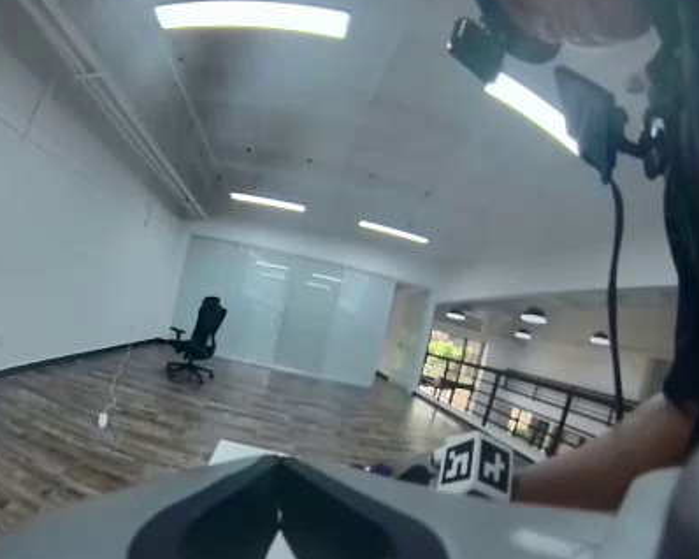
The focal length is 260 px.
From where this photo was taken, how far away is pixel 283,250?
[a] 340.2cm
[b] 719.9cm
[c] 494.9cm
c
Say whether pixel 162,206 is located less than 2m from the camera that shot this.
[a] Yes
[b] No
b
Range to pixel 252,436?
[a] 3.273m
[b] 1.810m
b
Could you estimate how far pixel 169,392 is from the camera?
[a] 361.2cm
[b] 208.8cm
b
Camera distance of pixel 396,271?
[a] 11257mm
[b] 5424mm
b
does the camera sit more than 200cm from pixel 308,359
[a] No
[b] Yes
b
